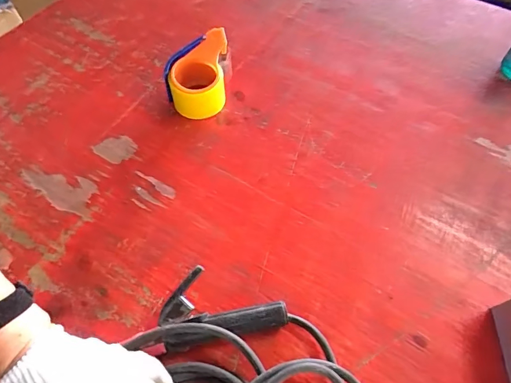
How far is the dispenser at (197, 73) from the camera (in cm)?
68.1
